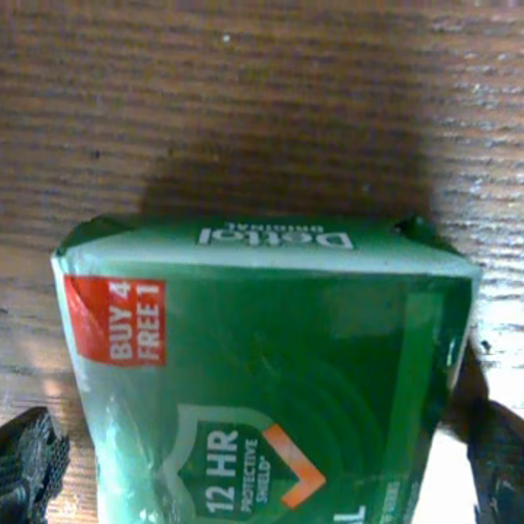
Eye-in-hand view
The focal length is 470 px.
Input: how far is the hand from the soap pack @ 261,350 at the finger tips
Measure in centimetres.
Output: I estimate 4.3 cm.
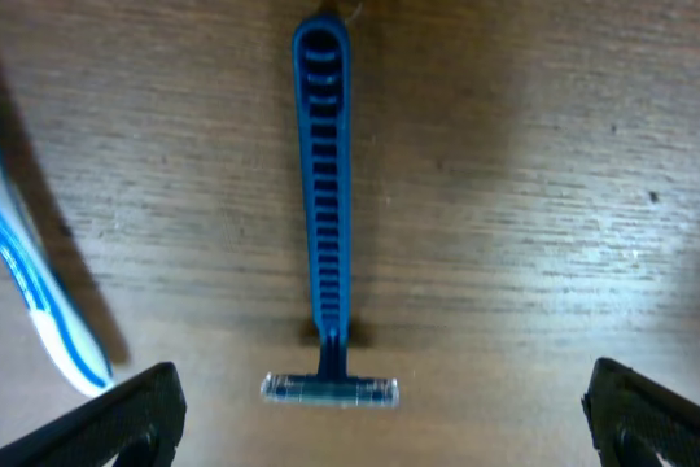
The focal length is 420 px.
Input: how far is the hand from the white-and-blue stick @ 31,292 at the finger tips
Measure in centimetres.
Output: I estimate 10.2 cm.
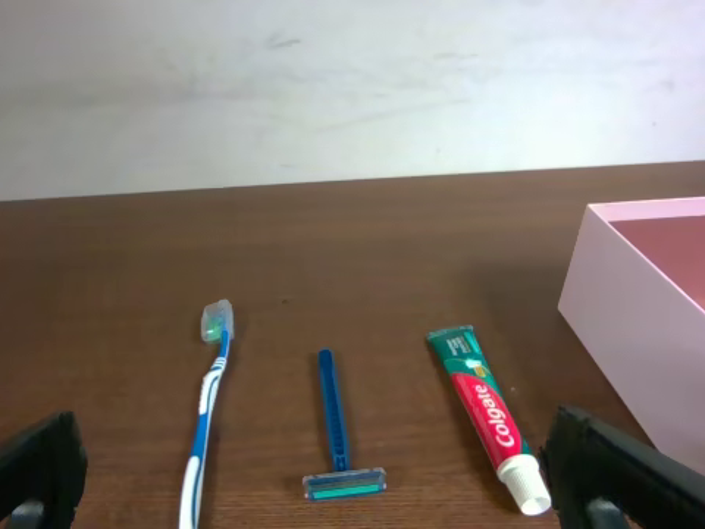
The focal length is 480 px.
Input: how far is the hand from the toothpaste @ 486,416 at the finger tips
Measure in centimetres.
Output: I estimate 21.6 cm.
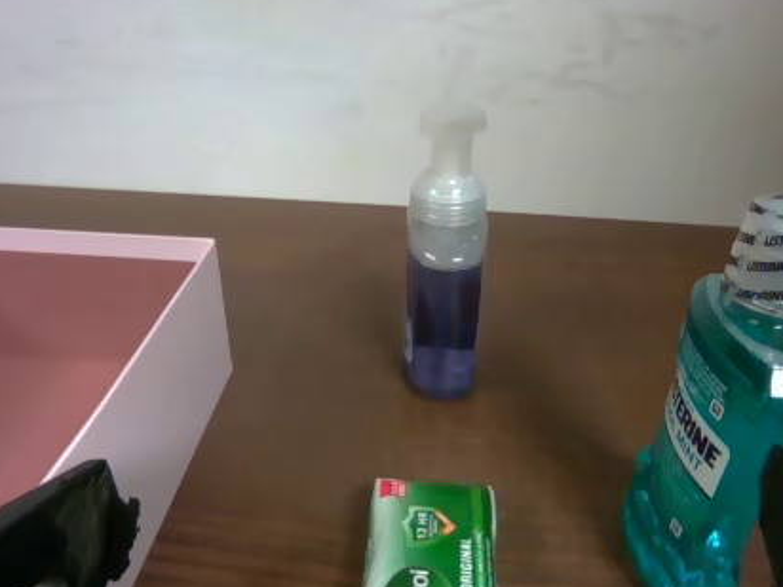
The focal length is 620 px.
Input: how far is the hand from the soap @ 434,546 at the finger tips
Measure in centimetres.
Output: I estimate 17.1 cm.
